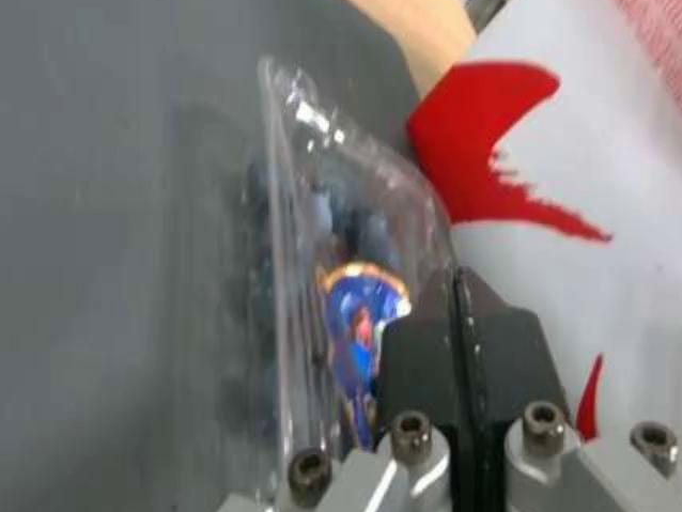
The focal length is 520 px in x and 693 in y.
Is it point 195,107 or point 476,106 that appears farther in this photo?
point 476,106

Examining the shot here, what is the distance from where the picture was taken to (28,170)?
5.72 inches

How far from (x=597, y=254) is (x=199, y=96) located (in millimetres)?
195

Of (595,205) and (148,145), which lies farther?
(595,205)

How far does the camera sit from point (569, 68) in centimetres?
26.9

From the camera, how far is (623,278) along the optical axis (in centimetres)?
24.2

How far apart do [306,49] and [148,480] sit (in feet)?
0.665

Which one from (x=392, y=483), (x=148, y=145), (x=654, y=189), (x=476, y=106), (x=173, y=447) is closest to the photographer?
(x=392, y=483)

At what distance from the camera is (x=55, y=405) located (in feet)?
0.404

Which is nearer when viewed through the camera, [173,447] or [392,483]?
[392,483]

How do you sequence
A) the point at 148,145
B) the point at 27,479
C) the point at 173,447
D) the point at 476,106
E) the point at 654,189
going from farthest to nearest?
the point at 476,106 > the point at 654,189 > the point at 148,145 > the point at 173,447 > the point at 27,479

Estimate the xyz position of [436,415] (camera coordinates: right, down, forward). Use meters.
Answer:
(0.018, 0.023, 0.099)

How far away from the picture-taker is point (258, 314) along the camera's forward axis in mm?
176

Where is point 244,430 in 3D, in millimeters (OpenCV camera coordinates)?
(-27, 37, 152)

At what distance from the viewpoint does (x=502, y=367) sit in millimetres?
107

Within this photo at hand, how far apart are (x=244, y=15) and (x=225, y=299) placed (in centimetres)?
13.3

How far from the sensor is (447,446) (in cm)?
9.7

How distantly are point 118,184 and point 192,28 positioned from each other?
84 mm

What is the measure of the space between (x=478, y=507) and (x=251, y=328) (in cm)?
9.2

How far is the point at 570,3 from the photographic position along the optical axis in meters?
0.275

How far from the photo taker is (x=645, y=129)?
0.235 meters

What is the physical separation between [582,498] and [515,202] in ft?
0.735

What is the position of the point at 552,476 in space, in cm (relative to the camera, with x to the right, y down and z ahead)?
(3.6, 2.8, 8.5)
